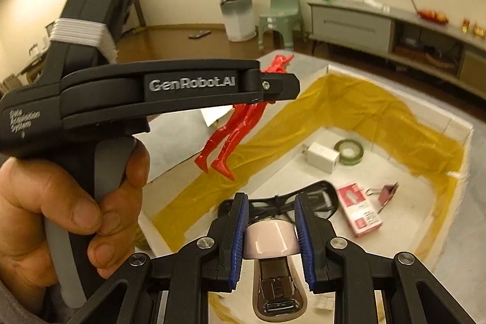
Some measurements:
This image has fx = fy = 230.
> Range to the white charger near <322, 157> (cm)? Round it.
30 cm from the camera.
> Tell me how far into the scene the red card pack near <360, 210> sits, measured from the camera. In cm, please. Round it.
24 cm or so.
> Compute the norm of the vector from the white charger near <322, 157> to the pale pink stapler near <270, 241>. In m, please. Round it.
It's about 0.22 m.
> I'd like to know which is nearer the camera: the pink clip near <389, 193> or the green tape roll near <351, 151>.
Pretty sure it's the pink clip.
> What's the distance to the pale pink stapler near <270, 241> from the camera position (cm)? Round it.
Somewhere near 9 cm.
